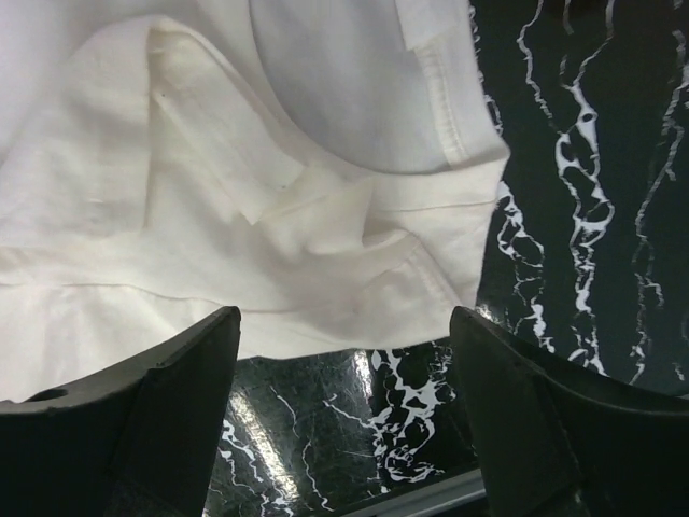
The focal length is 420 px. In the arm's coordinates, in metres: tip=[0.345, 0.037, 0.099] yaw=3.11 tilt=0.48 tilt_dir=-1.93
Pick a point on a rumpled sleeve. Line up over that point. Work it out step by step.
Rumpled sleeve: pixel (355, 238)
Where the gripper would land: (320, 239)
Offset right in the image ≈ 0.019 m
Offset up in the image ≈ 0.000 m
Image right, in the arm's axes = (cos(yaw), sin(yaw)) = (cos(3.11), sin(3.11)) = (-1.000, 0.032)
Image up, in the arm's axes = (-sin(yaw), cos(yaw)) = (-0.032, -1.000)
Move = offset right × image right + offset up × image up = 0.019 × (-1.000, 0.032) + 0.000 × (-0.032, -1.000) = (-0.019, 0.001) m
Goal = tip + move = (0.345, 0.037) + (-0.019, 0.001) = (0.326, 0.038) m
Distance to move = √((-0.019)² + 0.001²) = 0.019 m
Lined up to begin with (within 0.02 m)? 0.019 < 0.02, so yes
